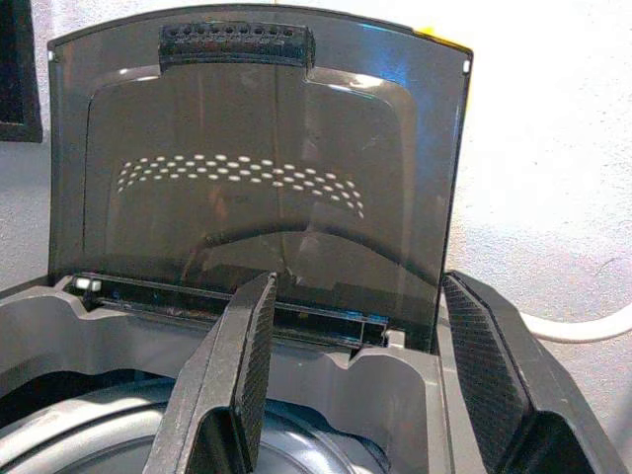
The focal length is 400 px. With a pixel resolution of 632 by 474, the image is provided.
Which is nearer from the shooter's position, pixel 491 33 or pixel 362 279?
pixel 362 279

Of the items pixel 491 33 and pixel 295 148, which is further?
pixel 491 33

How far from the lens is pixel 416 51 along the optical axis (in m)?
0.347

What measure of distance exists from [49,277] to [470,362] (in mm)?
503

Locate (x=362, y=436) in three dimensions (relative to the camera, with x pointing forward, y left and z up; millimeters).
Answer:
(372, -42, -191)

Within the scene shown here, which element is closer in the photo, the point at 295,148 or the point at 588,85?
the point at 295,148

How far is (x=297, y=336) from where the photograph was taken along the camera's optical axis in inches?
15.43

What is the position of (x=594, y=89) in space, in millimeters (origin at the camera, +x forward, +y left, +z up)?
(464, -323, 166)

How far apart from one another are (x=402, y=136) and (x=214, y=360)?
1.039 ft

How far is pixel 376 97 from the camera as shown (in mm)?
358

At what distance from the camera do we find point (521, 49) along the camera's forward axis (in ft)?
1.551

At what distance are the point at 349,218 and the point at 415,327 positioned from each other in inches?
4.81

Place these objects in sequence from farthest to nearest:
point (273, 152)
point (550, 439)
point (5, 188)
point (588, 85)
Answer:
1. point (5, 188)
2. point (588, 85)
3. point (273, 152)
4. point (550, 439)

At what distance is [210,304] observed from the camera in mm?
423

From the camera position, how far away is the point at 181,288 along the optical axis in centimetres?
42.8

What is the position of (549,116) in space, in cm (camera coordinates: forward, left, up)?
(47.8, -27.8, 14.0)

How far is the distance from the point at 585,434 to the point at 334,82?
0.345 metres

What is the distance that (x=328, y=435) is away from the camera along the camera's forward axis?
16.41 inches

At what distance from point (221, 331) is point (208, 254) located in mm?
361

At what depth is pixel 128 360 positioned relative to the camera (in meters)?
0.440

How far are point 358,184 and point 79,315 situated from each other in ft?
1.078

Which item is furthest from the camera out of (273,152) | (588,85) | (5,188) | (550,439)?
(5,188)

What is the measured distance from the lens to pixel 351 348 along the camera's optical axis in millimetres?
379
